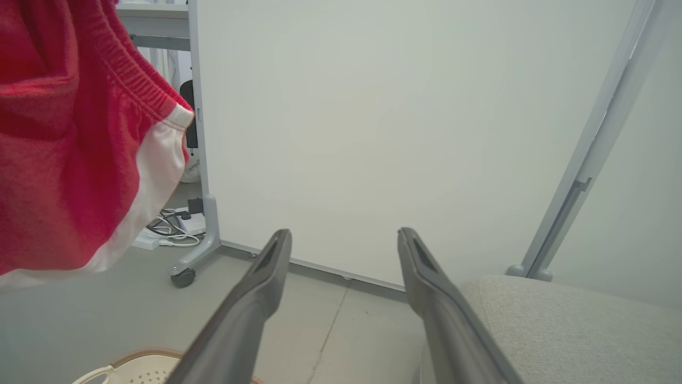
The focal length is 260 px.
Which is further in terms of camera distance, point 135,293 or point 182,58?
point 182,58

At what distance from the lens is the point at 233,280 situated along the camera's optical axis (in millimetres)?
873

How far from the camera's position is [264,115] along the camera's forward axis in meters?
0.714

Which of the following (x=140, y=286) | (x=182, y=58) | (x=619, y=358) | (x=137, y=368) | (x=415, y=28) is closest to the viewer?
(x=619, y=358)

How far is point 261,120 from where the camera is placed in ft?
2.367

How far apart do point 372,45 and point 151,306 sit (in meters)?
0.896

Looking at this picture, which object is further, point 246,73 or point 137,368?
point 246,73

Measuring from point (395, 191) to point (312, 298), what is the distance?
1.410 feet

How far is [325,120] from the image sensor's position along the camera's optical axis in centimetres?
68.1

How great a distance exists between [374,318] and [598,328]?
1.806 ft

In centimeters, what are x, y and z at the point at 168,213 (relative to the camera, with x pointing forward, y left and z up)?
(119.5, 79.2, 0.1)

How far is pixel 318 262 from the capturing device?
2.857 feet

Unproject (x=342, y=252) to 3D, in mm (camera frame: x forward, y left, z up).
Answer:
(833, -6, -122)

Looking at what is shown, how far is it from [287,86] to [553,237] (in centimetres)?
78.8

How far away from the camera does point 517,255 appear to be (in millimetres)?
705

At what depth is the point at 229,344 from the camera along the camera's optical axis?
6.4cm

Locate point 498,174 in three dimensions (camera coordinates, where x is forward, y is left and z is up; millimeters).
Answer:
(637, -386, 97)

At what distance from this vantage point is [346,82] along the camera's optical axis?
63.4cm

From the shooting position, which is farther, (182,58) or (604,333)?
(182,58)

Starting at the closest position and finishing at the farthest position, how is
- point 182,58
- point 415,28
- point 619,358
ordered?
point 619,358, point 415,28, point 182,58

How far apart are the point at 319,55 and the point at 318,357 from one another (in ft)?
2.434

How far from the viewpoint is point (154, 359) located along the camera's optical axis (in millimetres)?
456

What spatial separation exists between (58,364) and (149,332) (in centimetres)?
18.1
